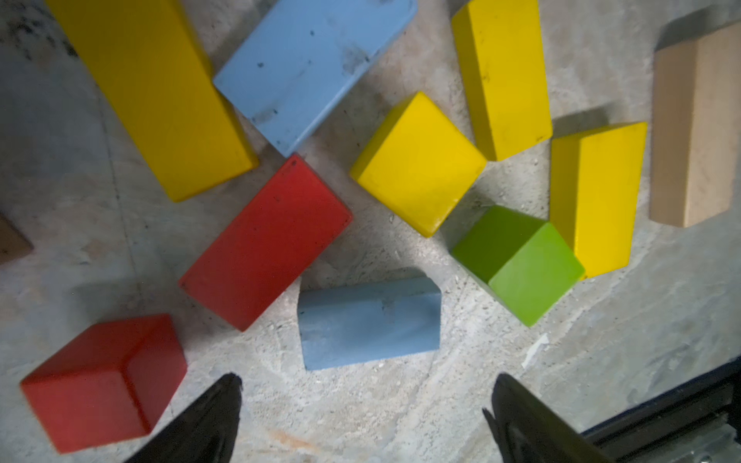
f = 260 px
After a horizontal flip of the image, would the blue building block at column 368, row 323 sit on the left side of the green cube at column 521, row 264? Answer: No
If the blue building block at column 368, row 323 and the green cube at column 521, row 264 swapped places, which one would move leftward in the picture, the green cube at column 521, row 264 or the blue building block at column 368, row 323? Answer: The green cube
